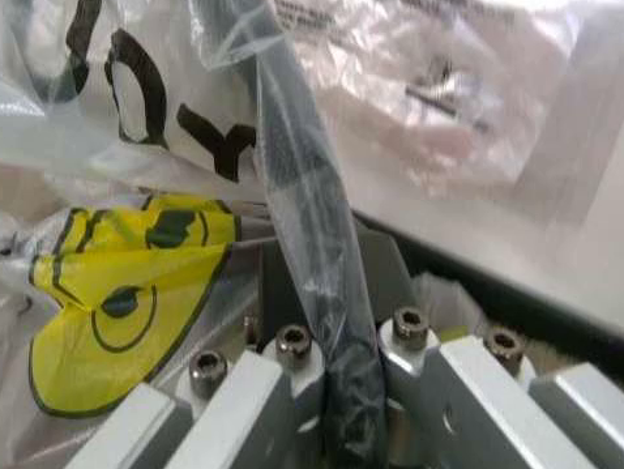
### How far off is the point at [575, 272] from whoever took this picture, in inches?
16.7in.

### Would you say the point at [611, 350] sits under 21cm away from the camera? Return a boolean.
False

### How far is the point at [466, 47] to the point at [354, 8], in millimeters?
95mm.

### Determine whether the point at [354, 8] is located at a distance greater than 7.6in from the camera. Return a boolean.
True

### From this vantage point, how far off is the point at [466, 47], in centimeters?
29.1cm.

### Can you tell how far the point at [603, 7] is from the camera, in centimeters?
23.5cm.

